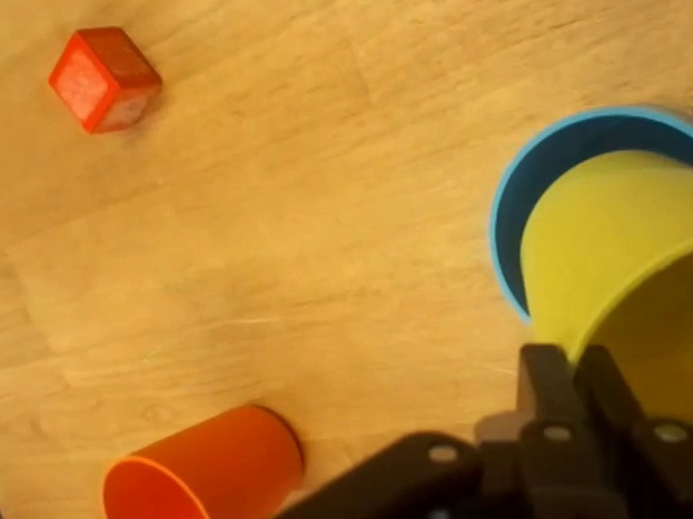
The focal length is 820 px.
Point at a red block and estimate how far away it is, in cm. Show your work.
Pixel: (106, 82)
Endpoints: (67, 107), (138, 51)
Span in pixels = √((138 - 67)² + (107 - 51)²) = 90 px
Actual span ≈ 4.4 cm
Depth = focal length × actual span / span in pixels = 820 × 4.4 / 90 = 40.1 cm
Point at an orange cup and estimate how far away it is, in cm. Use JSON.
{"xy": [205, 482], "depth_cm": 38.2}
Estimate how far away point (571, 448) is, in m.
0.124
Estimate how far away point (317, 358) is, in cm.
42.1
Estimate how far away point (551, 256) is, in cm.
20.1
